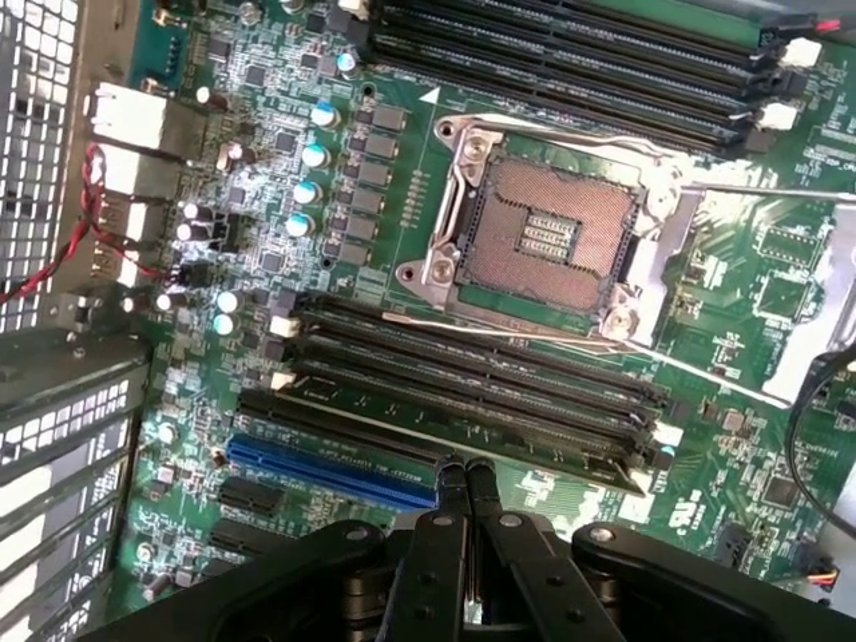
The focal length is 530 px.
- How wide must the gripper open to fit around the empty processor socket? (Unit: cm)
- 5.7 centimetres
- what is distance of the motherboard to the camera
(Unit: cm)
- 20.6 centimetres
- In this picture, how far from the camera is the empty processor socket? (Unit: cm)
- 19.7 centimetres
